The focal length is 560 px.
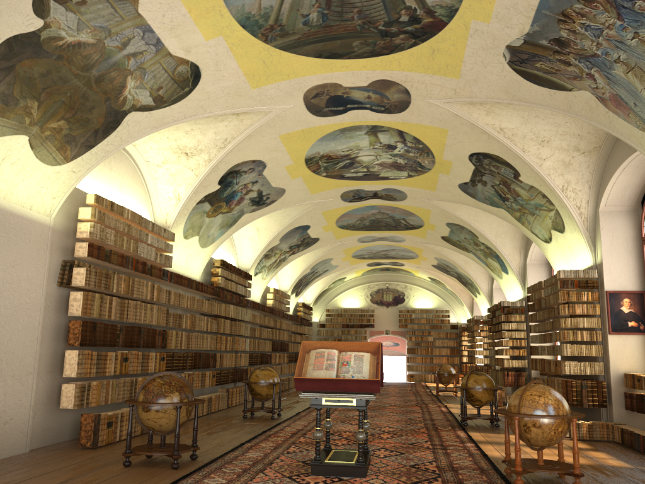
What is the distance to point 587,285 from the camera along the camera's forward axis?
42.8 ft

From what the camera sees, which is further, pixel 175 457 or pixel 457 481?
pixel 175 457

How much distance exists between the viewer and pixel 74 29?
8220 mm

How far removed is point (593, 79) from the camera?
357 inches

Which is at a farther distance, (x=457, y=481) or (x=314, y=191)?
(x=314, y=191)

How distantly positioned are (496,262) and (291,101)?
13.3m

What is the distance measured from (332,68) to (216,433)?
8.23 m

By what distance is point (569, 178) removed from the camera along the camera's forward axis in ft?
43.4

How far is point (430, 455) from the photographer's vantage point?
32.8 ft

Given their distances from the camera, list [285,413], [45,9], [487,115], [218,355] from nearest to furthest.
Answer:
[45,9] → [487,115] → [285,413] → [218,355]

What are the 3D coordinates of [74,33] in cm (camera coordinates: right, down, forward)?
(-368, -325, 828)

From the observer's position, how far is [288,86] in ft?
39.0

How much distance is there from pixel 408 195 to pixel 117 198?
10531mm

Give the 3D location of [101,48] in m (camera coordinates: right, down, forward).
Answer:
(-3.49, -3.23, 8.81)

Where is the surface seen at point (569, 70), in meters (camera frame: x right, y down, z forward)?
(4.09, -3.02, 9.26)

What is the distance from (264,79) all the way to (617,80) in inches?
254

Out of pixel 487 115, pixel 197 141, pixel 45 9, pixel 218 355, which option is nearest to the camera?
pixel 45 9

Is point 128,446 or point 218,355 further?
point 218,355

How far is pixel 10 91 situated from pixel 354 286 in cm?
3249

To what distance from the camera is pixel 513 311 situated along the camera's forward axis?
20.7 meters

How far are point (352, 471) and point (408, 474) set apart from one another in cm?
89

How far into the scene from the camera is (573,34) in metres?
8.42

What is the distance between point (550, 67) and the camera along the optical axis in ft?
31.1
